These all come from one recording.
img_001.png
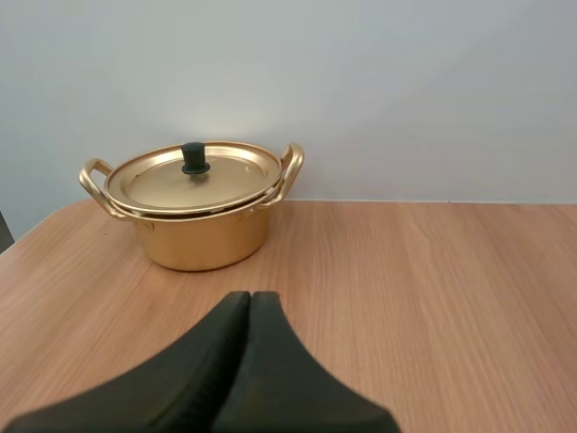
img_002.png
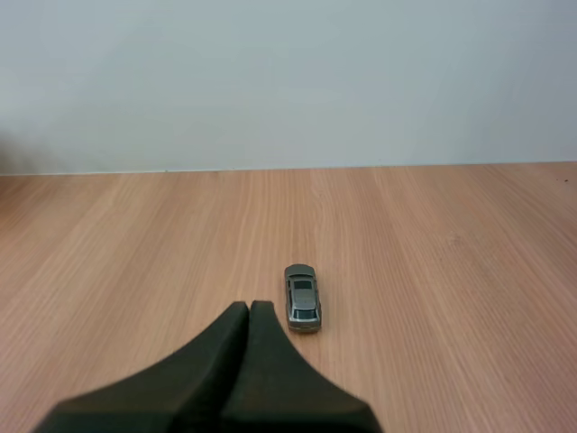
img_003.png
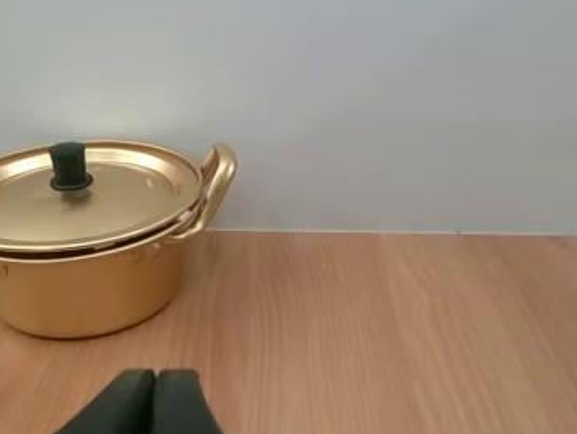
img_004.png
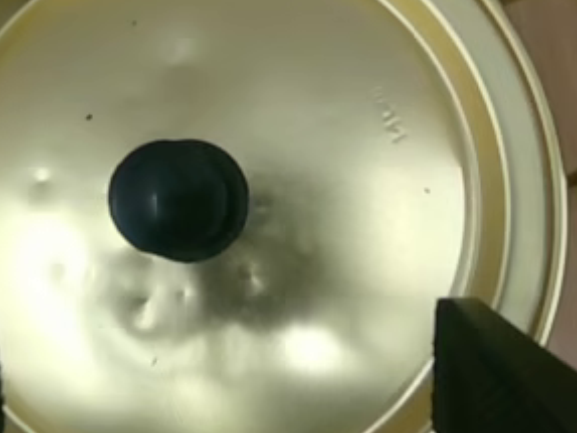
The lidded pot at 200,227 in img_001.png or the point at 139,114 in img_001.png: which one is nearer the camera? lidded pot at 200,227 in img_001.png
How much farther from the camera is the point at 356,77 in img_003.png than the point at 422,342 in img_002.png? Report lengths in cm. 20
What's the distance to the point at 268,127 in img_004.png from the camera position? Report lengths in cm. 18
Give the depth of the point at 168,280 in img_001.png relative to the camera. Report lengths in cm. 38
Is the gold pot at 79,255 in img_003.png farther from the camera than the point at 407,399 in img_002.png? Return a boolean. true
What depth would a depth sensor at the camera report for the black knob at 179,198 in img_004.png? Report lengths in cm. 15
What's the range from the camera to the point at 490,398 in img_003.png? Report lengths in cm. 33
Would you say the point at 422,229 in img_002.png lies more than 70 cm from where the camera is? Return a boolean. false
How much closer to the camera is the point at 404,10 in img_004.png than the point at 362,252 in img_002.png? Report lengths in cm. 16
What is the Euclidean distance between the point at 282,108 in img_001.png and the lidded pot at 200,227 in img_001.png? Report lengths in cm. 18
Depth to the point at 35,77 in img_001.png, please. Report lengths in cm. 47
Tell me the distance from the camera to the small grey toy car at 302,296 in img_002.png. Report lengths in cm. 27
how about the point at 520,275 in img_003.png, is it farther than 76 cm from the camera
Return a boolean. false
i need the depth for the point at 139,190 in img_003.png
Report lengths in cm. 39
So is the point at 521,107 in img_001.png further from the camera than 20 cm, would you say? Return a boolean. true
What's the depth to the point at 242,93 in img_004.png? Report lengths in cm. 18
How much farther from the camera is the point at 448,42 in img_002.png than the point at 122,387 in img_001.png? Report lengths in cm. 33
